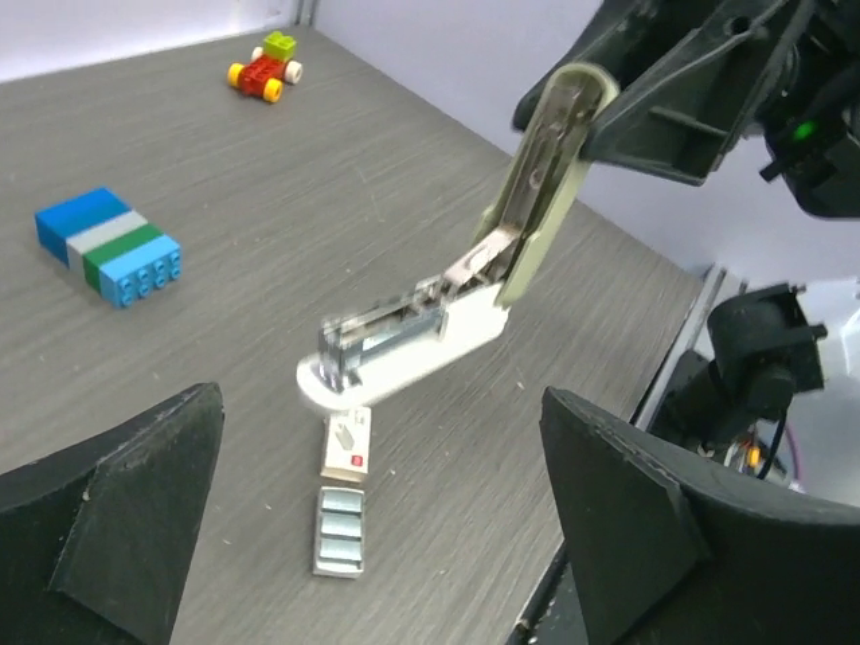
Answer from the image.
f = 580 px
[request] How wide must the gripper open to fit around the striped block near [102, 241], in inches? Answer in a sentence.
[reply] A grasp on the striped block near [102, 241] requires a jaw opening of about 2.7 inches.
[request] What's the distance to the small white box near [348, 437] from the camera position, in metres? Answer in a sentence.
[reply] In this image, the depth of the small white box near [348, 437] is roughly 0.419 metres.
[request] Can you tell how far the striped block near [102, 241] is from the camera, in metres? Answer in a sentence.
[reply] Along the camera's viewing axis, the striped block near [102, 241] is 0.451 metres out.
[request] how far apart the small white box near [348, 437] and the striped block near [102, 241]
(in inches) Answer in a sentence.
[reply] Taking depth into account, the small white box near [348, 437] and the striped block near [102, 241] are 9.7 inches apart.
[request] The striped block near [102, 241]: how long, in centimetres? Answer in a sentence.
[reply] Lengthwise, the striped block near [102, 241] comes in at around 10.4 centimetres.
